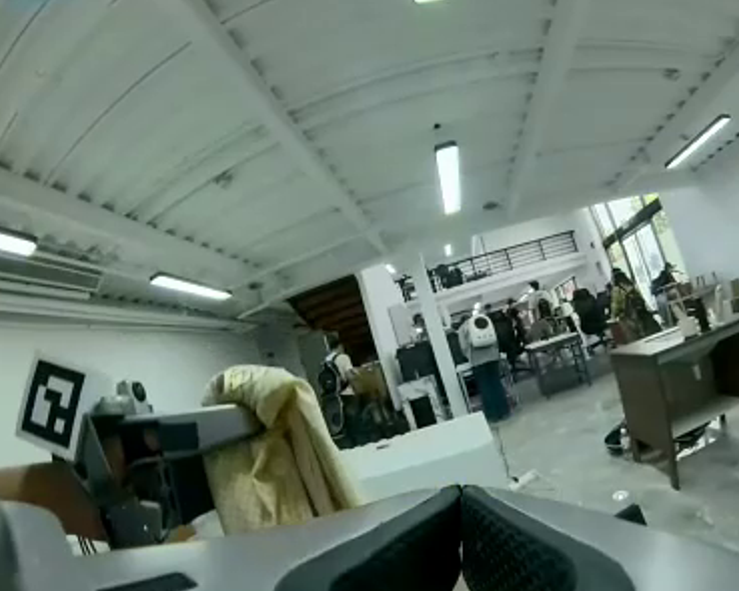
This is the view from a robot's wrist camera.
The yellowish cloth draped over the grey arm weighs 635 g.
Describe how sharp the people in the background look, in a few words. Somewhat blurry, lacking fine detail
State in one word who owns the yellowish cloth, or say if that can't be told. Unknown
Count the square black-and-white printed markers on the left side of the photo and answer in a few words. One marker
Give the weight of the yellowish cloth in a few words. 635 g
What's the depth of point [265, 189] in this frame? (in centimeters) Return JSON. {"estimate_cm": 289}
Determine whether point [431, 165] or the cloth near [271, 445] is closer to the camera. Return JSON. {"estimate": "cloth near [271, 445]"}
point [369, 385] further than 1000 cm from cam
Return JSON. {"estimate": false}
